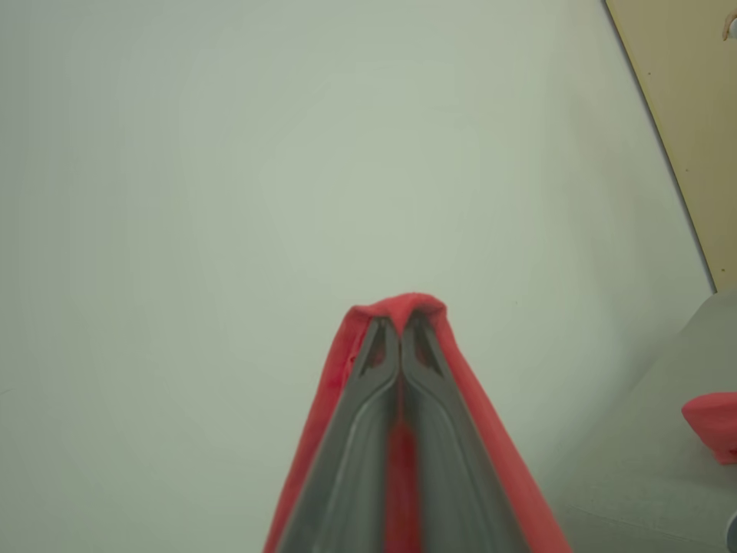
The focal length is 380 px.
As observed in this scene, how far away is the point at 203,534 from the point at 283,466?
14.8cm

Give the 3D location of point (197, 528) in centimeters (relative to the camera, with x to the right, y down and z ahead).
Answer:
(-26.1, 38.6, 56.9)

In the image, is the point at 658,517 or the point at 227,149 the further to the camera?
the point at 227,149

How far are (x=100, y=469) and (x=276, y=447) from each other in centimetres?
24.5

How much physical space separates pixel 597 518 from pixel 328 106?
0.876 meters

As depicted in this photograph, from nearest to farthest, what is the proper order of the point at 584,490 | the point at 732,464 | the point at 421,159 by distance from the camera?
the point at 732,464 → the point at 584,490 → the point at 421,159

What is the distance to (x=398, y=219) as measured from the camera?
2.631ft

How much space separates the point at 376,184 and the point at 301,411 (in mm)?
466

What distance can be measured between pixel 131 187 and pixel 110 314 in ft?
0.621

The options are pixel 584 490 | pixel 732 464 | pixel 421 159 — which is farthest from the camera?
pixel 421 159

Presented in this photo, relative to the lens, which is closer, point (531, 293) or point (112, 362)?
point (112, 362)

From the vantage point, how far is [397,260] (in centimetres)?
78.7

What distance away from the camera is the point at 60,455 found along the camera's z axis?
1.656ft

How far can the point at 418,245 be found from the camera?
2.680ft

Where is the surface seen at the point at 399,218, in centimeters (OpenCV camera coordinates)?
(6.9, -12.4, 80.4)

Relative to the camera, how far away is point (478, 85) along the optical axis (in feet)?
3.150

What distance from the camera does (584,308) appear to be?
1.075 metres

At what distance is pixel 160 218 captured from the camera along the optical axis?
0.597 meters

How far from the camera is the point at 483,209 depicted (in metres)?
0.925

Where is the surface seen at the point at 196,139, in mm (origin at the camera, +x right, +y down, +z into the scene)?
(-280, -225, 646)

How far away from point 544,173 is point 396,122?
489mm

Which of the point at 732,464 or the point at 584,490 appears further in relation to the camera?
the point at 584,490

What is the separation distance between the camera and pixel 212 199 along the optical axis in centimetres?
63.9
